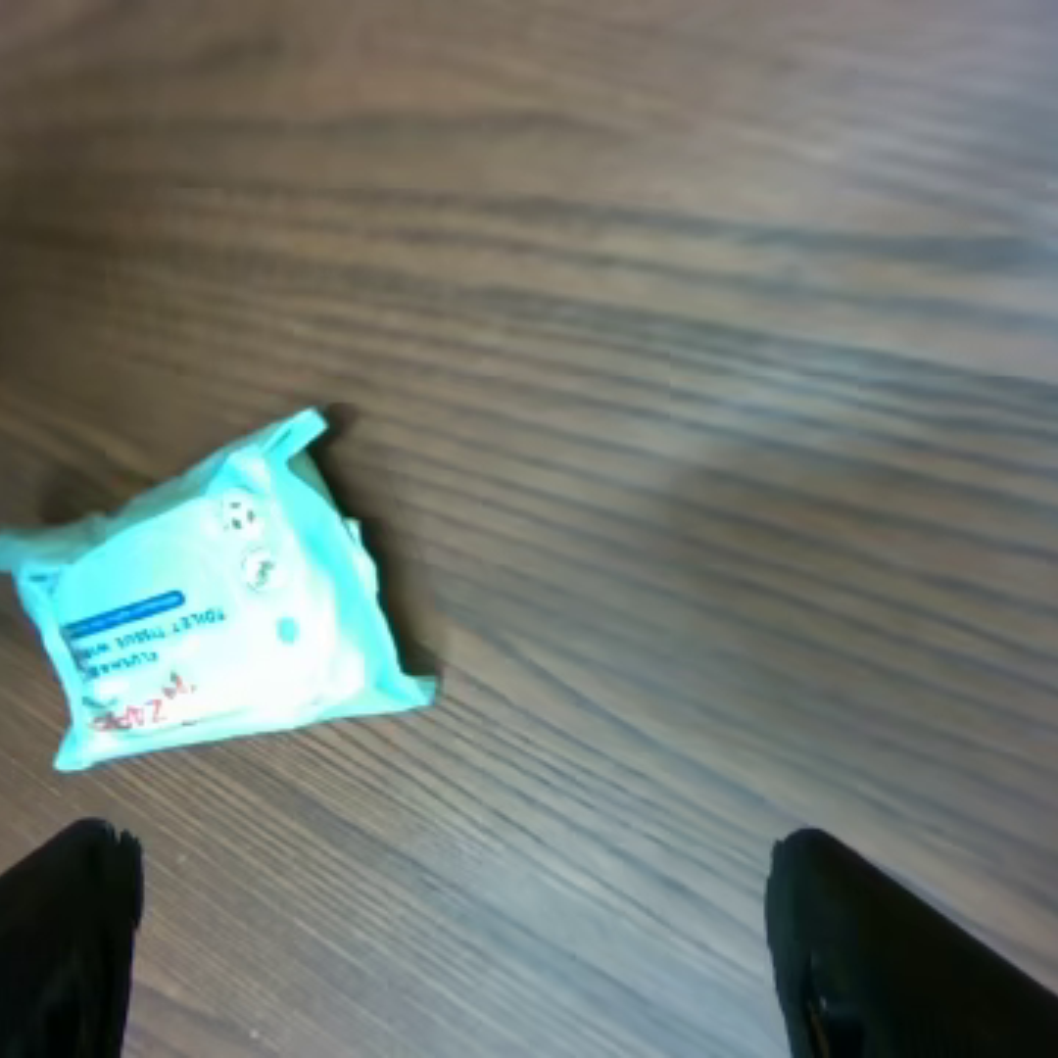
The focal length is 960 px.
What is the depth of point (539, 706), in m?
0.236
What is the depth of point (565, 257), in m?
0.215
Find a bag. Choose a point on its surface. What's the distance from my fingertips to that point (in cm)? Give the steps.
Where the fingertips would meet: at (471, 874), depth: about 9.5 cm
Bag: at (198, 598), depth: about 23.7 cm
Forward = object depth - fingertip depth = 23.7 - 9.5 = 14.2 cm
Right of the fingertips: about -6.8 cm
Down from the fingertips: about -1.7 cm
Straight-line distance = sqrt(forward^2 + right^2 + down^2) = sqrt(14.2^2 + (-6.8)^2 + (-1.7)^2) = 15.8 cm
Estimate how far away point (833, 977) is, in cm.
7.9
